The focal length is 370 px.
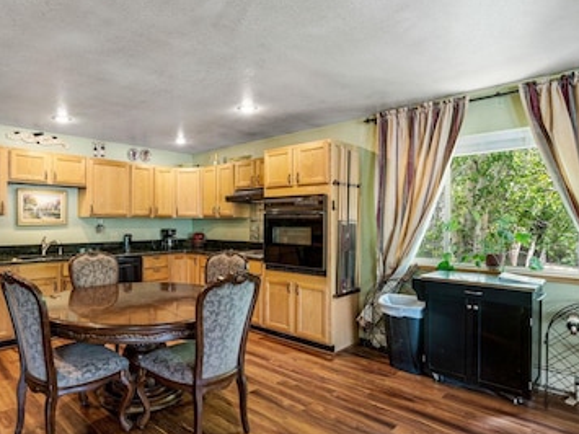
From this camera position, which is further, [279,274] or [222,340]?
[279,274]

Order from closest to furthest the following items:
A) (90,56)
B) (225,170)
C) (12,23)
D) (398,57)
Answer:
(12,23) < (90,56) < (398,57) < (225,170)

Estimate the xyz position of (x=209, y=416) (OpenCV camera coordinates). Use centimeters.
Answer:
(-59, 139, 252)

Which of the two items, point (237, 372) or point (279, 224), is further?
point (279, 224)

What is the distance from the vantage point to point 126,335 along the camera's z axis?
1928 millimetres

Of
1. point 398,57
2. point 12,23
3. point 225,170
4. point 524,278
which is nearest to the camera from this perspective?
point 12,23

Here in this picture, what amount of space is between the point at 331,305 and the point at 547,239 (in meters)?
1.87

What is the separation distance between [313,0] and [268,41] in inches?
19.3

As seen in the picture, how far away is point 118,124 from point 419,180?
3.36 metres

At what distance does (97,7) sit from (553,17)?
2561 mm

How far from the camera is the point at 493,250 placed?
12.8ft

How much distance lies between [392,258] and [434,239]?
0.47m

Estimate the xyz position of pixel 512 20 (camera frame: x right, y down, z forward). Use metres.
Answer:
(1.21, -1.13, 2.53)

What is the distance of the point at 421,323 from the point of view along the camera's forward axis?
3.71 metres

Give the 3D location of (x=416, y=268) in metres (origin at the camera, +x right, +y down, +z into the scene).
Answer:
(1.20, 0.54, 4.22)

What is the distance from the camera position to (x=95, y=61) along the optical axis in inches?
98.0

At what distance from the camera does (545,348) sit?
3.55 metres

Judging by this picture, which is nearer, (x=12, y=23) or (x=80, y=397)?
(x=12, y=23)

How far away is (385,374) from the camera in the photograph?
11.8ft

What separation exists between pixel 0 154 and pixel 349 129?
3.99 meters

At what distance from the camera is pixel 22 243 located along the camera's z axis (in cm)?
404

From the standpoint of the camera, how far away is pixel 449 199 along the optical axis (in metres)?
4.17

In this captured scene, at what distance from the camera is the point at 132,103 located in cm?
346
